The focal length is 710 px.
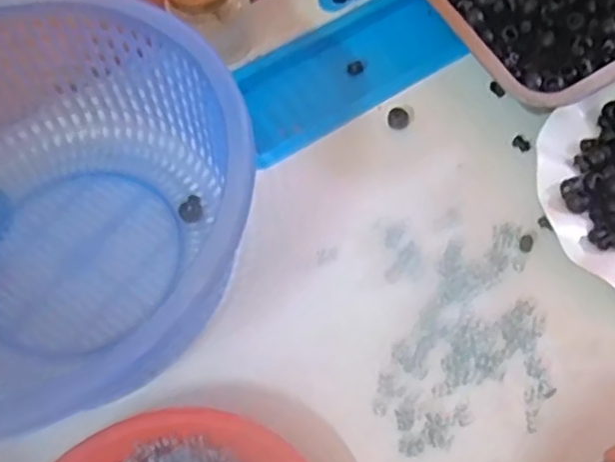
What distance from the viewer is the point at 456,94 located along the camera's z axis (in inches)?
20.42

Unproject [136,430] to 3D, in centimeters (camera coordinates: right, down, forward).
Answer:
(-9.7, 11.6, 42.6)

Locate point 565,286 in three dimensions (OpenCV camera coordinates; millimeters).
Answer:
(165, 35, 431)

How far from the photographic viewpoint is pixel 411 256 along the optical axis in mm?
463

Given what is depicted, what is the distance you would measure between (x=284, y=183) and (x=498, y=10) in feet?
0.651

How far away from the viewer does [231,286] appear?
47.5 centimetres

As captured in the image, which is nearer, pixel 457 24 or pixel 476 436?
pixel 476 436

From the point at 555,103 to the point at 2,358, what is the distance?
0.390m

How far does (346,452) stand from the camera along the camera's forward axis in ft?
1.349

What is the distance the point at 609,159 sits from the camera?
0.450 meters

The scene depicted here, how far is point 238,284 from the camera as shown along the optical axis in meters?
0.476

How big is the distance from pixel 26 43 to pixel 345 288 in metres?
0.263

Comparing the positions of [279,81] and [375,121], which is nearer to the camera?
[375,121]

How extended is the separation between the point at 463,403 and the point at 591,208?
0.151 meters

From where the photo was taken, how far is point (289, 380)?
17.13 inches

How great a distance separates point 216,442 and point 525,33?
1.148ft

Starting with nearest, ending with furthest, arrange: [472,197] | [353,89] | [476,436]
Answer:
[476,436], [472,197], [353,89]

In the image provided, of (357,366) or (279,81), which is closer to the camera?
(357,366)

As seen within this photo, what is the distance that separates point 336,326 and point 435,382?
7.3 centimetres

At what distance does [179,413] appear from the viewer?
426 millimetres

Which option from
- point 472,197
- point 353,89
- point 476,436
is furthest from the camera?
point 353,89

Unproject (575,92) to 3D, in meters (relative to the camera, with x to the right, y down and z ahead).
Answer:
(0.175, -0.091, 0.447)

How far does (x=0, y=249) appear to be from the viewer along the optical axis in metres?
0.531
